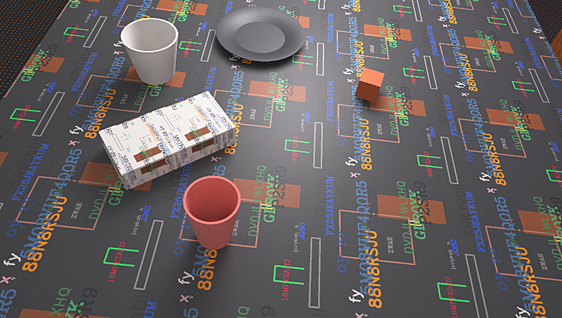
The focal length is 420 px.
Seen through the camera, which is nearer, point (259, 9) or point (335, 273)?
point (335, 273)

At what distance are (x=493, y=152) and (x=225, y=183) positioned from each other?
456 mm

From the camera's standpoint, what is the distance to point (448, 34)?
2.917 feet

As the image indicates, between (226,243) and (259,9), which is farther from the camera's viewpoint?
(259,9)

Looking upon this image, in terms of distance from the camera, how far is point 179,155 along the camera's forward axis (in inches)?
23.59

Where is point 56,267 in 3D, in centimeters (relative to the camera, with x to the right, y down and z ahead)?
(-27.4, 13.2, 51.5)

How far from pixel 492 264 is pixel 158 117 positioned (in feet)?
1.68

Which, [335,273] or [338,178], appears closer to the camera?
[335,273]

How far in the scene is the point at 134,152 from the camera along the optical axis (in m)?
0.58

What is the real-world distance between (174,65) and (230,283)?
38.6cm

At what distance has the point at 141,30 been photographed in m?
0.71

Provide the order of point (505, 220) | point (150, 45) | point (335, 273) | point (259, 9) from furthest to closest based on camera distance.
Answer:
1. point (259, 9)
2. point (150, 45)
3. point (505, 220)
4. point (335, 273)

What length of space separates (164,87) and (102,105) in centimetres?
10.3

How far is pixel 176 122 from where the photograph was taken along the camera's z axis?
2.041 ft

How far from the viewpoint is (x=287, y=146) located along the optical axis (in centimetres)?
66.3

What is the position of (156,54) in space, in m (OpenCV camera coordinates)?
(-0.194, -0.162, 0.658)

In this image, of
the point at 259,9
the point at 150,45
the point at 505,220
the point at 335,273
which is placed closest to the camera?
the point at 335,273

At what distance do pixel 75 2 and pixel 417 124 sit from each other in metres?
0.69

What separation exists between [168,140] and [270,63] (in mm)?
271

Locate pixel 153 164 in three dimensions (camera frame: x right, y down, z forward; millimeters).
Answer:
(-175, 8, 581)

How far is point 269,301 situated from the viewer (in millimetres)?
514

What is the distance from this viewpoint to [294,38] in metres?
0.81

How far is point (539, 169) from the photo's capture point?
2.238 feet
